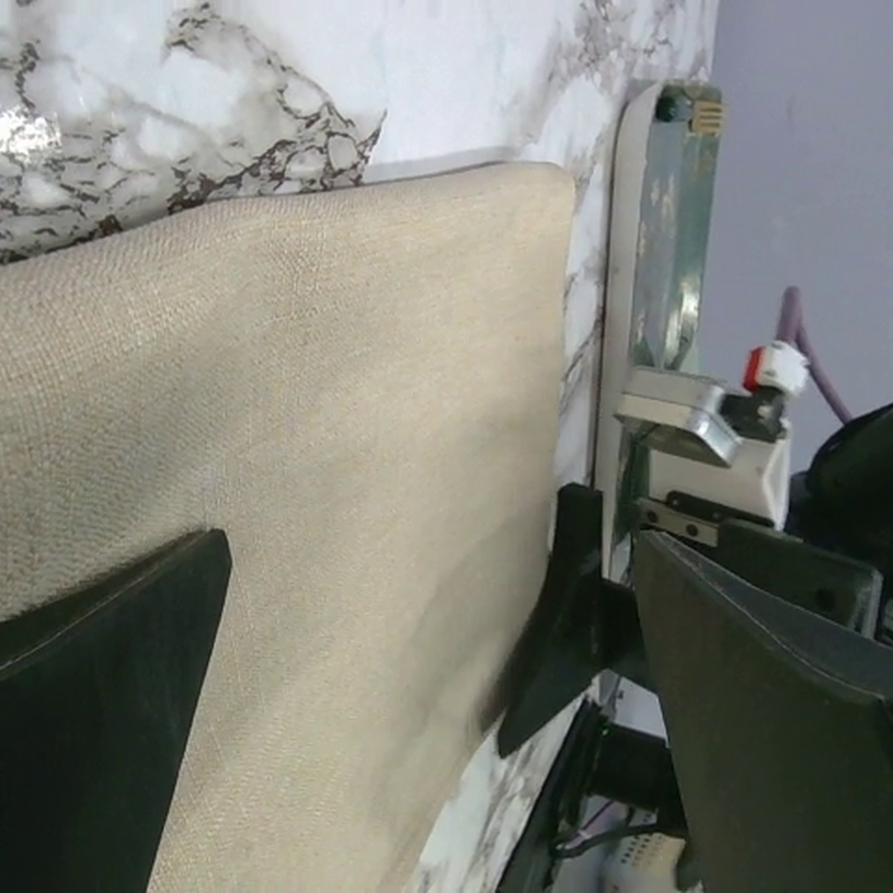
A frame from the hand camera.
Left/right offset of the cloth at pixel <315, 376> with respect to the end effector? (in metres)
0.026 m to the left
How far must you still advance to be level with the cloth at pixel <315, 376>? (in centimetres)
3.9 cm
